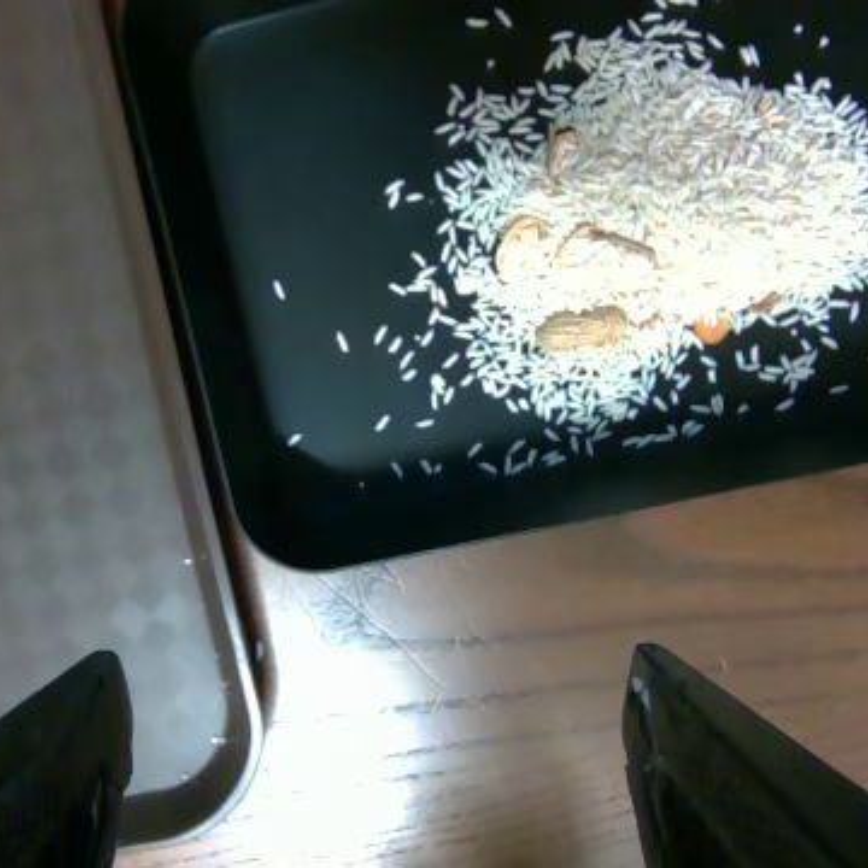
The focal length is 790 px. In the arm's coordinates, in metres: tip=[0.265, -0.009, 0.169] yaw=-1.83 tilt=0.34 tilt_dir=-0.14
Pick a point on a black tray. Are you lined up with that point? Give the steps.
Black tray: at (285, 88)
Spot straight below the gripper: (384, 482)
Offset right in the image ≈ -0.035 m
Offset up in the image ≈ 0.131 m
Image right, in the arm's axes = (cos(yaw), sin(yaw)) = (cos(-1.83), sin(-1.83)) = (-0.256, -0.967)
Image up, in the arm's axes = (-sin(yaw), cos(yaw)) = (0.967, -0.256)
Move = offset right · image right + offset up · image up = -0.035 · (-0.256, -0.967) + 0.131 · (0.967, -0.256) = (0.136, 0.000) m
Target = tip + move = (0.265, -0.009) + (0.136, 0.000) = (0.401, -0.009) m
Distance to move = √(0.136² + 0.000²) = 0.136 m
Lined up (within 0.02 m)? 0.136 ≥ 0.02, so no
